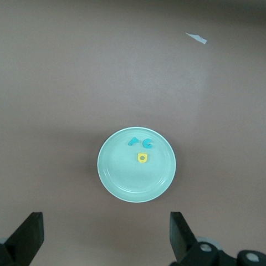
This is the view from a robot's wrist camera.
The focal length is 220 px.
Horizontally, the green plate near column 127, row 177 is offset from the gripper to the right.
Looking through the camera, the green plate near column 127, row 177 is about 22.4 inches away.
